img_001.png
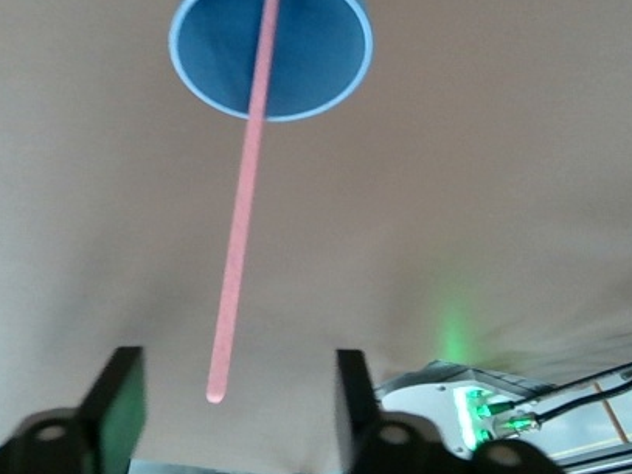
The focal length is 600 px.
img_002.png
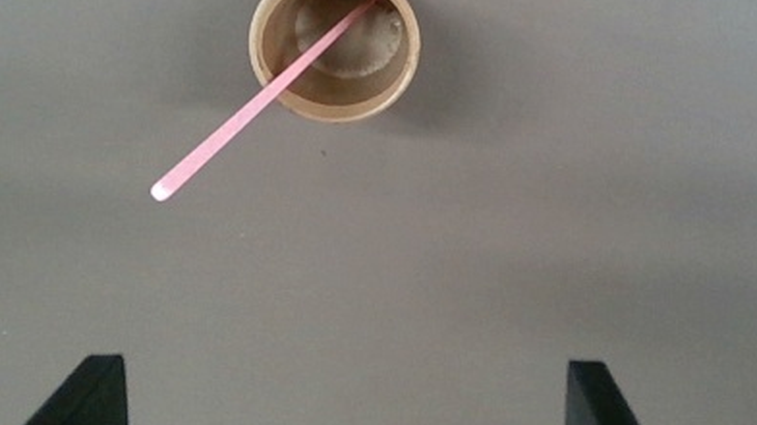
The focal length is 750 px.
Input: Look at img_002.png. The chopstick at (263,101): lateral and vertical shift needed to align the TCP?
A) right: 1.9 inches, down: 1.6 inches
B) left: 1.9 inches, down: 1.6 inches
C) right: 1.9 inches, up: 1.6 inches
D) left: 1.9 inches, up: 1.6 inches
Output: D
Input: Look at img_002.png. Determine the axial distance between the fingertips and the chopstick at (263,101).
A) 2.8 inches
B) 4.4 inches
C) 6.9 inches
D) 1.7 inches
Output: C
